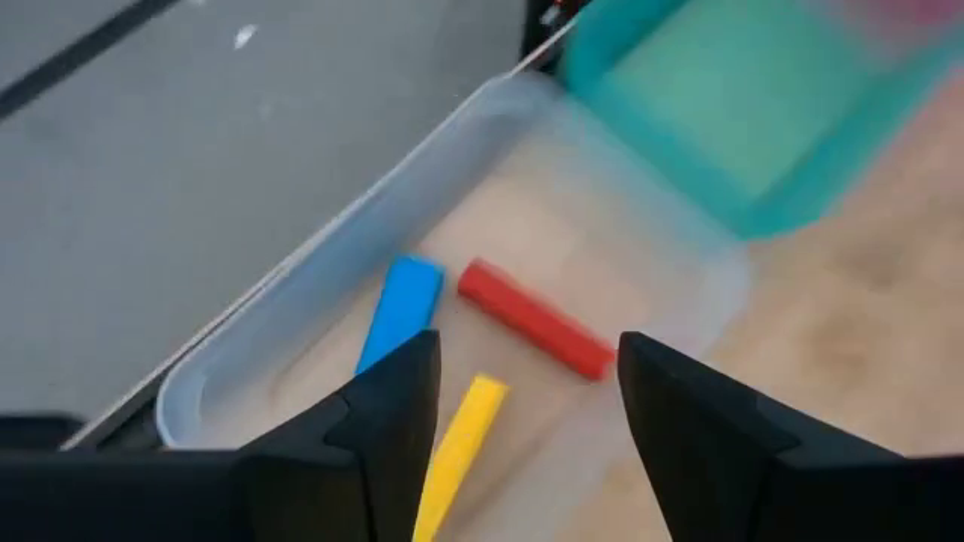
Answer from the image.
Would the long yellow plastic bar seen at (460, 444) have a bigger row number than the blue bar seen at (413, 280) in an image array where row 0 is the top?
Yes
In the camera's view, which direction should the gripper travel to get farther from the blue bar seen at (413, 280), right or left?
Right
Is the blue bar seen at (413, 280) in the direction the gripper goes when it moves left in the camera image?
Yes
